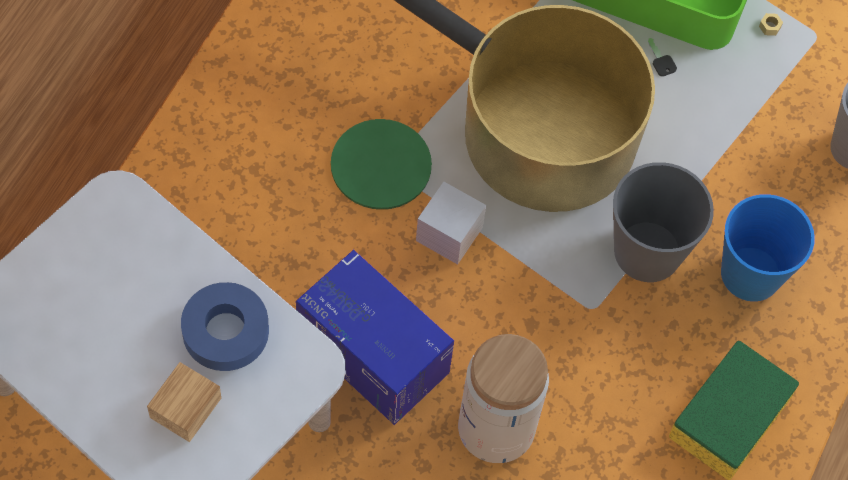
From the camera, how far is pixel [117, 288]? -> 1.54 m.
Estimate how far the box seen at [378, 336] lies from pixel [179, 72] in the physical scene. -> 0.65 m.
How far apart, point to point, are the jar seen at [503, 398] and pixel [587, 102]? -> 0.40 m.
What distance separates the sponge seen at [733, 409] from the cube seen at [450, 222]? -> 0.30 m.
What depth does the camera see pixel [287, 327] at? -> 1.53 m.
